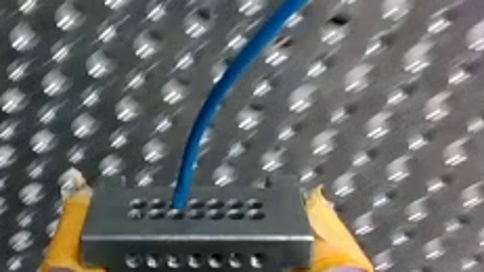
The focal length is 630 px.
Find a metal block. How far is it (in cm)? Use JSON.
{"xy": [239, 237], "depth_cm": 10.8}
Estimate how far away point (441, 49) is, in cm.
20.3
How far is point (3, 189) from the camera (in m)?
0.262
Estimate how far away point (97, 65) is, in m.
0.225
